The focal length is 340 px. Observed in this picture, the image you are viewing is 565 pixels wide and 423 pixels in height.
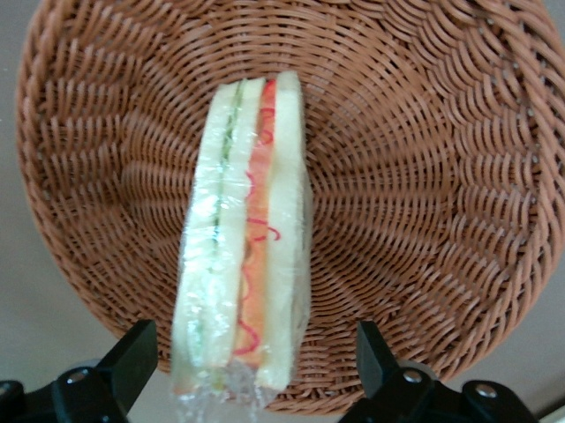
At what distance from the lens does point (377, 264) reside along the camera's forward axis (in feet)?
0.750

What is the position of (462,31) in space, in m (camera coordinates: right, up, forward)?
(0.078, 0.082, 0.150)

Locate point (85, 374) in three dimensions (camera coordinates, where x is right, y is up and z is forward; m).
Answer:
(-0.062, -0.049, 0.106)

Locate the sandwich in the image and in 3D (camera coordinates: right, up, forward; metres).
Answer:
(242, 238), at (-0.018, -0.009, 0.143)

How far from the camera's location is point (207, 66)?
19.9 centimetres

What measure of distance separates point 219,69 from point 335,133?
78 mm

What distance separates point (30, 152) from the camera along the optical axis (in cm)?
19.4

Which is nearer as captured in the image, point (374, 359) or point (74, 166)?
point (374, 359)

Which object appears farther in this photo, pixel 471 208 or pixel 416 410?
pixel 471 208

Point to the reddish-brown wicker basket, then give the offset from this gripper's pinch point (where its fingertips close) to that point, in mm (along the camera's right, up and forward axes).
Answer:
[425, 177], offset (95, 75, 40)

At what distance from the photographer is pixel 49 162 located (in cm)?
20.5

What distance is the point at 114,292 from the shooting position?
0.240 metres

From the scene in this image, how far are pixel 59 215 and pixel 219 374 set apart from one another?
15.7cm

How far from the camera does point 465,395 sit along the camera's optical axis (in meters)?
0.095

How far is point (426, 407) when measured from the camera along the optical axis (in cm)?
9.4

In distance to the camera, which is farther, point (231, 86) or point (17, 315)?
point (17, 315)

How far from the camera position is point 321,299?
24.6 cm

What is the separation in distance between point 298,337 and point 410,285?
11.5 centimetres

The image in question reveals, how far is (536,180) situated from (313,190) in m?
0.116
